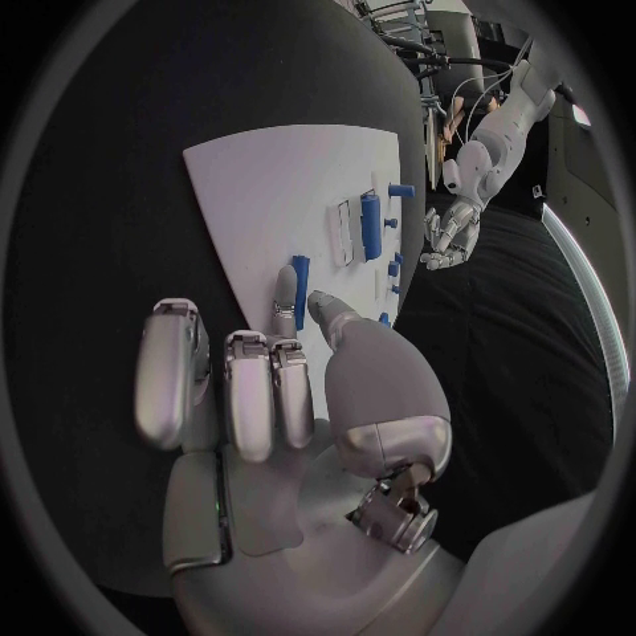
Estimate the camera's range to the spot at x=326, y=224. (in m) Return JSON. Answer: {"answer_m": 0.169}
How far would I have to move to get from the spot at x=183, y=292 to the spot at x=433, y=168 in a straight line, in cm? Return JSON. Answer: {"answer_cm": 190.3}
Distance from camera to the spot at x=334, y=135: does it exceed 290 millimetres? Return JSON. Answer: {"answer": false}
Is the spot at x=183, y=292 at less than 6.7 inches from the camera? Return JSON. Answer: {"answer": true}
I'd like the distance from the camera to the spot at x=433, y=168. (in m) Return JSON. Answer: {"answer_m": 1.174}
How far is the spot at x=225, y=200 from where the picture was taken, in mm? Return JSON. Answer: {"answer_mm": 93}
